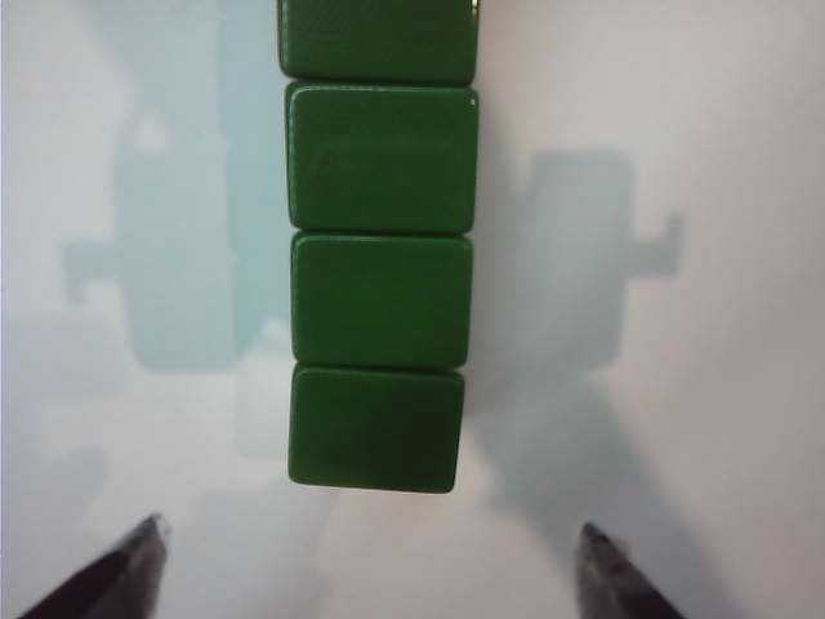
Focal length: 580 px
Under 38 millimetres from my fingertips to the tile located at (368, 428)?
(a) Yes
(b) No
b
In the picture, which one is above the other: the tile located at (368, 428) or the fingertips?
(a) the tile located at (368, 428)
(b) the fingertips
a
